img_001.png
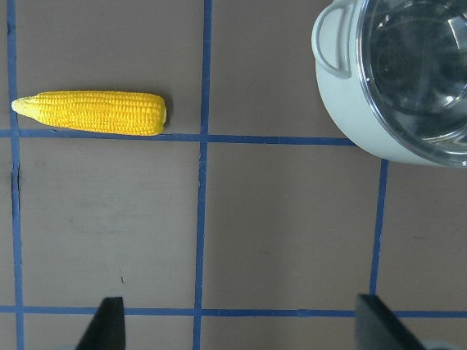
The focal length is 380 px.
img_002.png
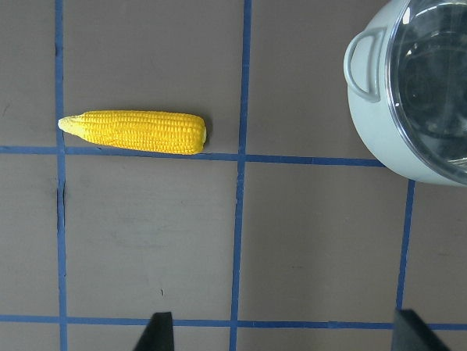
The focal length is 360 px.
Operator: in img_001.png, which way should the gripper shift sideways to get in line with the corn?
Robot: left
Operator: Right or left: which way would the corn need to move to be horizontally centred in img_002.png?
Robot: right
